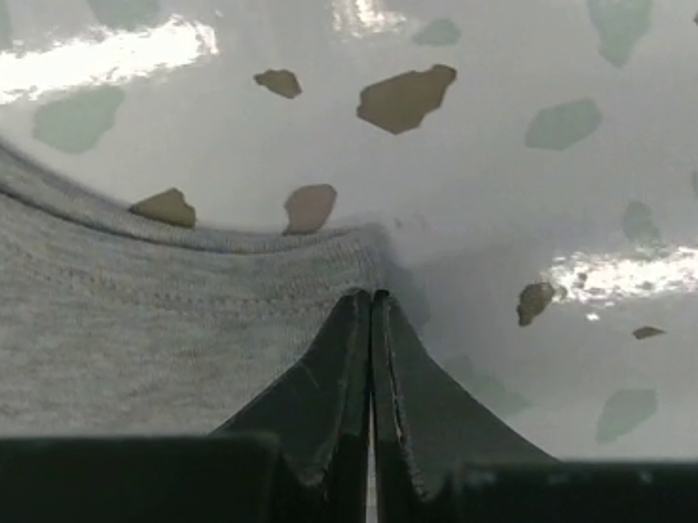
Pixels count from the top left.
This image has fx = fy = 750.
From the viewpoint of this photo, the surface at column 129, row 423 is 0.169 m away.
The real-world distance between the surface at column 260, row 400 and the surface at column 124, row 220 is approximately 0.073 m.
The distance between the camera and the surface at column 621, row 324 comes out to 0.148 m.
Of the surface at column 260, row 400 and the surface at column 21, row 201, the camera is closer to the surface at column 260, row 400.
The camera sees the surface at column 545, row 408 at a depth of 0.156 m.
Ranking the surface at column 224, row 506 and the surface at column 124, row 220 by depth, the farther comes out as the surface at column 124, row 220.
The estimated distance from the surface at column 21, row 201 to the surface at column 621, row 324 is 0.124 m.
